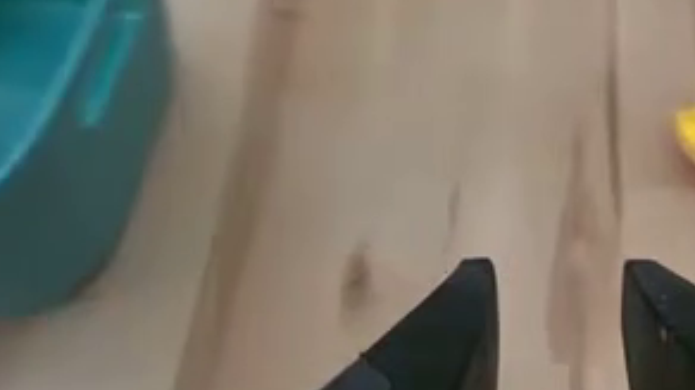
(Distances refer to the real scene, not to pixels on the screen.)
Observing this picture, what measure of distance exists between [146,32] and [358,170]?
7.8cm

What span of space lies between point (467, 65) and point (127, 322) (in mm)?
143

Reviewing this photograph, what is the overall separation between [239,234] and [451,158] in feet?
0.242

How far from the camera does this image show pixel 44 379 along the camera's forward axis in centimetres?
24.2

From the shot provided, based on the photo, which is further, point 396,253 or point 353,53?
point 353,53

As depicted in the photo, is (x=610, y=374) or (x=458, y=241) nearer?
(x=610, y=374)

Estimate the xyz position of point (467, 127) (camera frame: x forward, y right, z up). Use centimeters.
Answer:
(26.9, 4.3, 2.4)

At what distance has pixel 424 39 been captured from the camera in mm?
289

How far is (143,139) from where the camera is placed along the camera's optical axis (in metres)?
0.261

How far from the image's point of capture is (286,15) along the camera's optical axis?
300 mm

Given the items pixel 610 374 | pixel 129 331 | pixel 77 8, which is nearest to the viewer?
pixel 610 374

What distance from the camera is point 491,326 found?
85mm

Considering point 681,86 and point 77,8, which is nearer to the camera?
point 681,86

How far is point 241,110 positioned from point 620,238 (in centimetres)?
13.8

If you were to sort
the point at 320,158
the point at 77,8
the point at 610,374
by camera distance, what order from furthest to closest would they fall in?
the point at 77,8, the point at 320,158, the point at 610,374

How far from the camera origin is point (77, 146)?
20.8cm

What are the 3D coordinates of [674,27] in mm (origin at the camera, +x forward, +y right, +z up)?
(281, 127, 66)

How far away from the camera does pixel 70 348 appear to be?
0.246 meters

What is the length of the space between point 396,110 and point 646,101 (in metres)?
0.091

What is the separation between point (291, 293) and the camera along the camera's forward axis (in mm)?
247

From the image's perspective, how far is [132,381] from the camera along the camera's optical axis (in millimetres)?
240

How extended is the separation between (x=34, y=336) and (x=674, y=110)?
0.221 metres

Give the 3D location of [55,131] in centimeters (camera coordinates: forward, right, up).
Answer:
(19.3, -6.6, 1.5)
